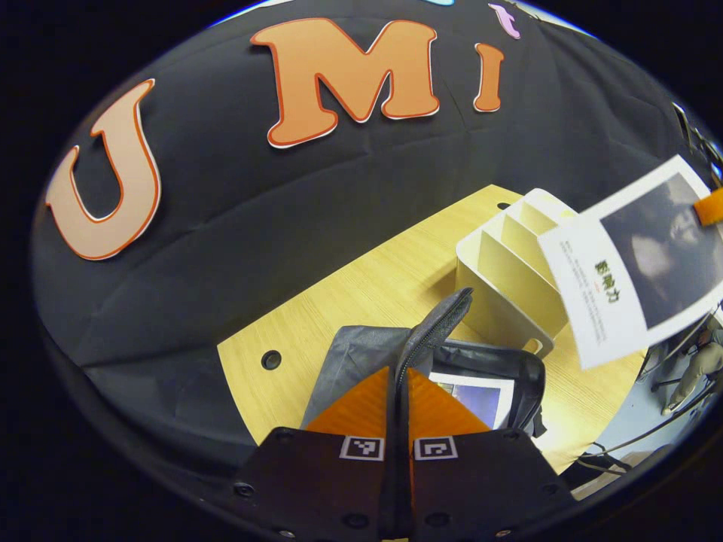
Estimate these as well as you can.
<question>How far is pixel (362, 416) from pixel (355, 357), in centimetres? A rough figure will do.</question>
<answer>around 36 centimetres</answer>
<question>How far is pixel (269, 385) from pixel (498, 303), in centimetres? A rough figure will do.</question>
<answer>around 49 centimetres</answer>
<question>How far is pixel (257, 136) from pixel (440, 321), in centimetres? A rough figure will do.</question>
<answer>around 37 centimetres</answer>
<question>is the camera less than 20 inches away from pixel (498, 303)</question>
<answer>yes</answer>
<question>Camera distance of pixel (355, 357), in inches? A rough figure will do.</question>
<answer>around 17 inches</answer>
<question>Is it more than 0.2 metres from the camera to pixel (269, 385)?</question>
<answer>yes</answer>
